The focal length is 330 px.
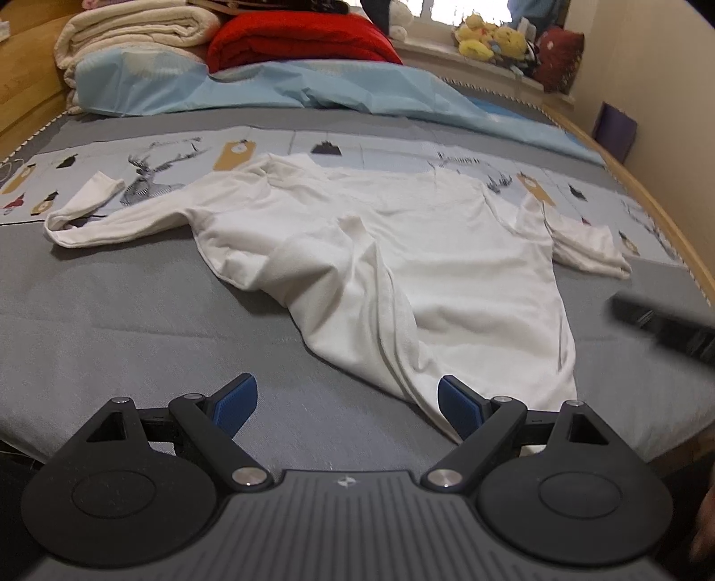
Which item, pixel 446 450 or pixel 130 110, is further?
pixel 130 110

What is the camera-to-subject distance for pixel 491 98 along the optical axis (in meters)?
1.103

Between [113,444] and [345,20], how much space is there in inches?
41.85

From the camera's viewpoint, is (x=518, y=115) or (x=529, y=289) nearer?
(x=529, y=289)

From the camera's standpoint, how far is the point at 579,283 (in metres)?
0.428

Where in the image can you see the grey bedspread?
[112, 322]

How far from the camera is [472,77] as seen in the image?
45.91 inches

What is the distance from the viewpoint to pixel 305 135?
627 mm

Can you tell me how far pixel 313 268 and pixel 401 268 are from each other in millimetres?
127

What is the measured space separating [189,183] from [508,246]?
1.664 feet

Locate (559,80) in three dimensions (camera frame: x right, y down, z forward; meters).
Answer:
(0.994, -1.039, 1.083)

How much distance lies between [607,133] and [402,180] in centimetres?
127.5

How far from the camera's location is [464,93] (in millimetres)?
1076

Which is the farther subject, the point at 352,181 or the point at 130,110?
the point at 130,110

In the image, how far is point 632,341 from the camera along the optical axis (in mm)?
363

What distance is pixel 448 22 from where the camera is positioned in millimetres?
1530

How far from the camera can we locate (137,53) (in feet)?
1.920

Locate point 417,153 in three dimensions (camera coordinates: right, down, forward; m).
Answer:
(0.138, -0.300, 0.626)
